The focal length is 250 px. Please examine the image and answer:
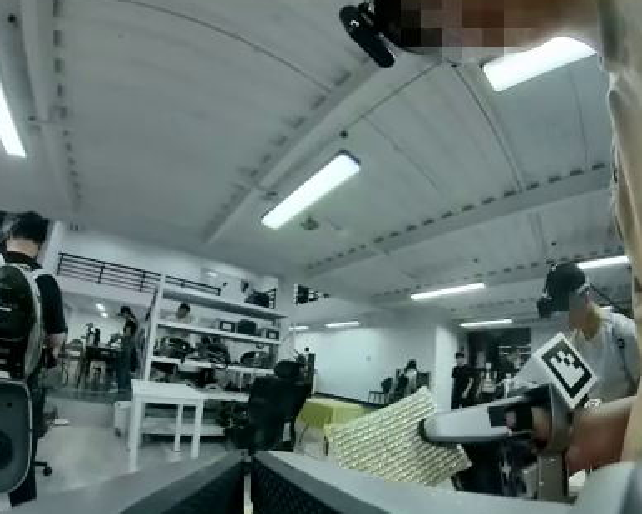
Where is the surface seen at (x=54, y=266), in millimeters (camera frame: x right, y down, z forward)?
(-7338, -247, 4673)

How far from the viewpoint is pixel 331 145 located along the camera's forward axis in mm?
2230

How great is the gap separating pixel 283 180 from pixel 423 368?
482.1 cm

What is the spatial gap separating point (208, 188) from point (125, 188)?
102.3 centimetres

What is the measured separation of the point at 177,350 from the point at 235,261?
1.770 meters

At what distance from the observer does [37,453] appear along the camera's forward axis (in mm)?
780

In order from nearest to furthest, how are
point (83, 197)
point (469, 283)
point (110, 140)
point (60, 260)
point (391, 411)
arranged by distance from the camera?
point (391, 411), point (110, 140), point (83, 197), point (469, 283), point (60, 260)

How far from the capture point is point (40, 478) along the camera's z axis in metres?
0.565

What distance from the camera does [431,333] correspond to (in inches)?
213.00

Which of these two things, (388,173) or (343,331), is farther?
(343,331)

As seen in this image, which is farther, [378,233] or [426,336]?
[426,336]

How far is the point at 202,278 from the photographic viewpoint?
635.7 centimetres

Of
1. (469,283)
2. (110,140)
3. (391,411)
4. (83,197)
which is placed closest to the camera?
(391,411)

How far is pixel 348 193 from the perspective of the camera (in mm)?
2817

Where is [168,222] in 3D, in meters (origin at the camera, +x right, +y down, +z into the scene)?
(-2.069, -0.587, 3.158)

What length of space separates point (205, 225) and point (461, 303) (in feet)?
18.508

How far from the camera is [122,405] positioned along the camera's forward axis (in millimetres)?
1858

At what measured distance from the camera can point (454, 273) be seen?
444.4 cm

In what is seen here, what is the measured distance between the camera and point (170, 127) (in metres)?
1.863

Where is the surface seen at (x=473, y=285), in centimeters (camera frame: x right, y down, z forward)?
(254.6, 35.8, 411.8)

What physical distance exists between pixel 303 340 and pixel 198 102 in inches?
231.02

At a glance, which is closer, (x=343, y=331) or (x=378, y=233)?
(x=378, y=233)

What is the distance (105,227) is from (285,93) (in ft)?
9.403
